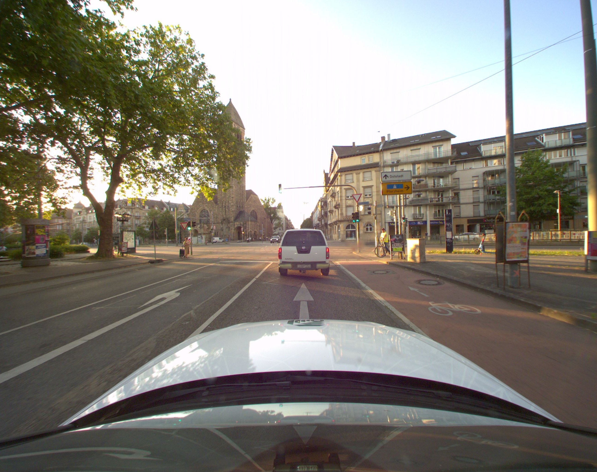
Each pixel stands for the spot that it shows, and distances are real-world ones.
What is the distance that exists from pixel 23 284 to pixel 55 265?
6.72 metres

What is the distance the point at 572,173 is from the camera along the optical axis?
120ft

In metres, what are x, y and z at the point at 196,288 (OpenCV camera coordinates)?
(-3.19, 1.59, 6.73)

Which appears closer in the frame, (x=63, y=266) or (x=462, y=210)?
(x=63, y=266)

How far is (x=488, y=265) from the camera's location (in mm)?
8169

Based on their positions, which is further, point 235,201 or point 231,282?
point 235,201

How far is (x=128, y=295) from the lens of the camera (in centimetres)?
618

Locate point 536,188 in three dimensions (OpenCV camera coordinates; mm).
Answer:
(36750, -7192, 35101)

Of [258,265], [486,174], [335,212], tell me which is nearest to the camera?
[258,265]

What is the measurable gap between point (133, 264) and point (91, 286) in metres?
6.40

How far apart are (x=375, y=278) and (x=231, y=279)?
4982 mm

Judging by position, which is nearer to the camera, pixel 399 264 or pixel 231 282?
pixel 231 282

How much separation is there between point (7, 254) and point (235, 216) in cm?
5750

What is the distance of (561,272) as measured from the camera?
22.1 ft

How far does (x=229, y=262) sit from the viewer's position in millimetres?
12740

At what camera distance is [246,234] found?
73.3m

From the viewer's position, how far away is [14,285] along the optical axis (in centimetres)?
885

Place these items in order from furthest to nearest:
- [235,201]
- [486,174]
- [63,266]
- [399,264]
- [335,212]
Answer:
1. [235,201]
2. [335,212]
3. [486,174]
4. [63,266]
5. [399,264]

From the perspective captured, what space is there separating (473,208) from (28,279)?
56347mm

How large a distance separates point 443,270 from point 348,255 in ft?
26.7

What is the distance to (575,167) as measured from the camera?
3743cm

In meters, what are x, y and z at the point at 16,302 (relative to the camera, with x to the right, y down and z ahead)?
(-8.05, 1.86, 6.27)

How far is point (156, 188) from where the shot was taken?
23741 mm
